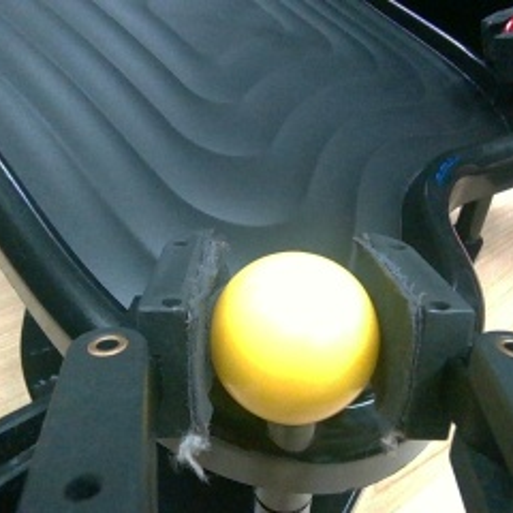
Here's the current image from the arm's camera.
Can you estimate how wide the yellow ball actually is? Answer in inches.
approximately 1.2 in
Need depth of the yellow ball from the camera. Answer in inches.
approximately 3.2 in
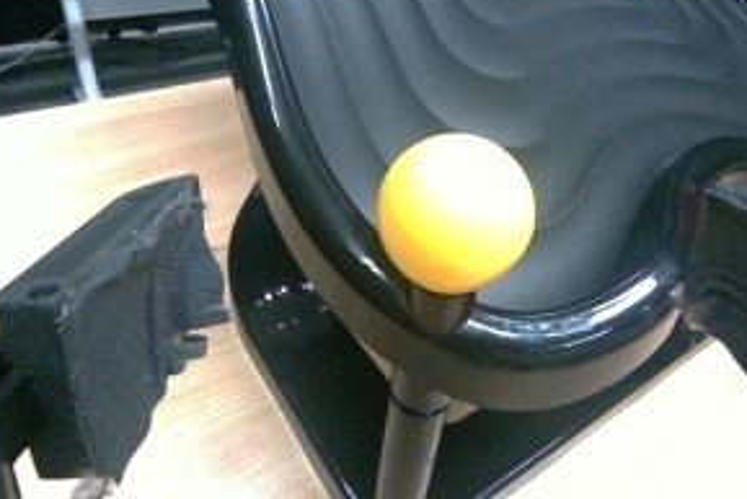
Need depth of the yellow ball from the camera. Answer in inches.
approximately 4.1 in
